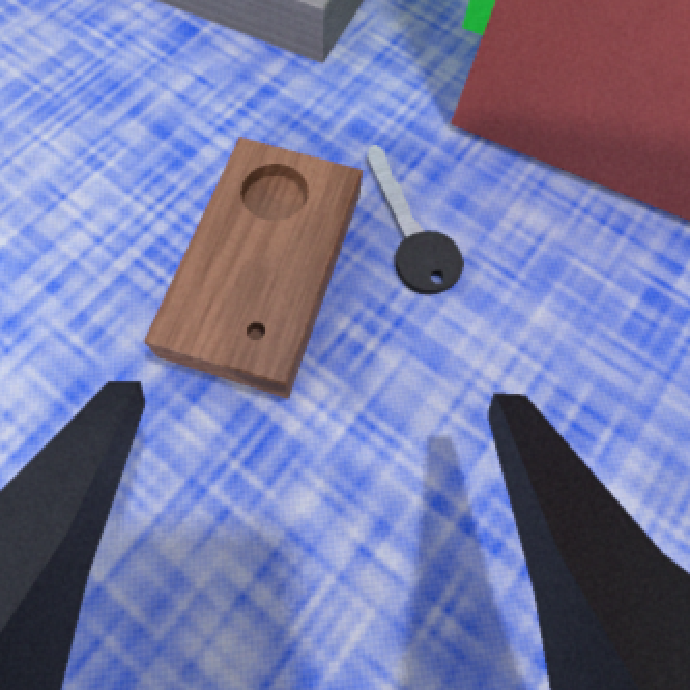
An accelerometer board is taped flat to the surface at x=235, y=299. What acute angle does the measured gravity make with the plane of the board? 90 degrees
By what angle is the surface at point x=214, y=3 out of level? 90 degrees
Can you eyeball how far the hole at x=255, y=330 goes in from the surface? 4 mm
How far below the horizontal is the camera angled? 70 degrees
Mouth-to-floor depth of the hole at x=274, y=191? 5 mm
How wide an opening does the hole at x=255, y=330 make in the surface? 5 mm
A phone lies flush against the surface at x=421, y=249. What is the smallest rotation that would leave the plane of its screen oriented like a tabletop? 0 degrees
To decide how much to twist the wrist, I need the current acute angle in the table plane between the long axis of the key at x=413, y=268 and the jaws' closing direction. 59 degrees
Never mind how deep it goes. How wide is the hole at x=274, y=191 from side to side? 18 mm
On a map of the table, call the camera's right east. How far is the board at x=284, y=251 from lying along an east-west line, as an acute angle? 73 degrees
